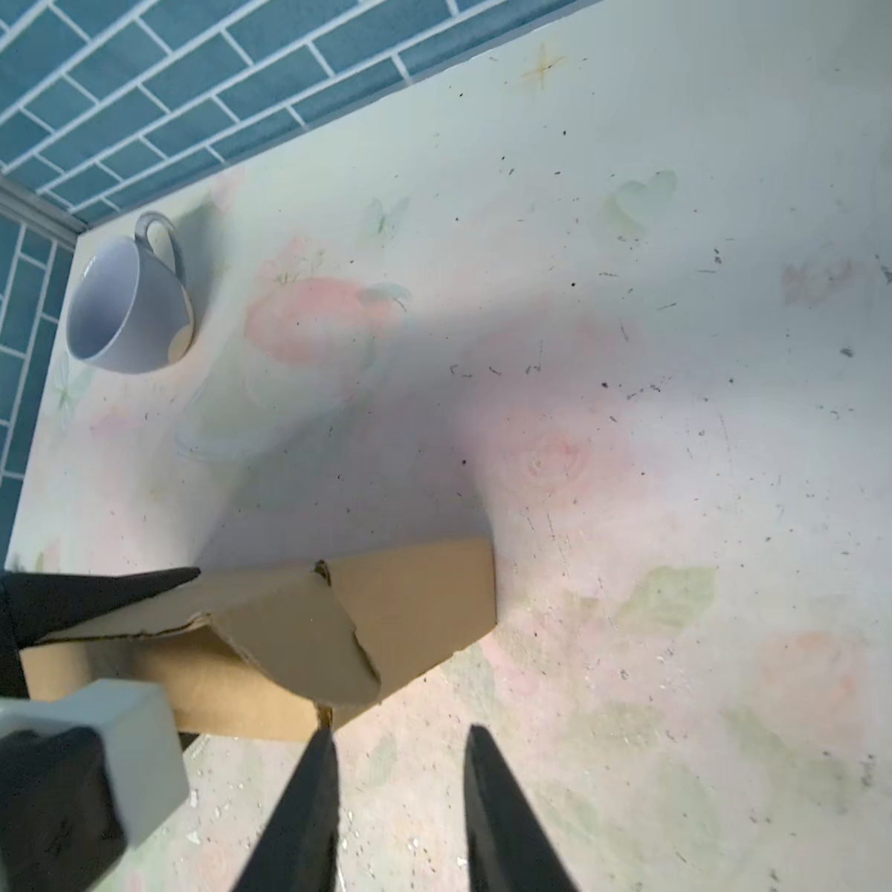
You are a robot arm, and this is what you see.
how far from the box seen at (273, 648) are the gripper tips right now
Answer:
It's 0.045 m.
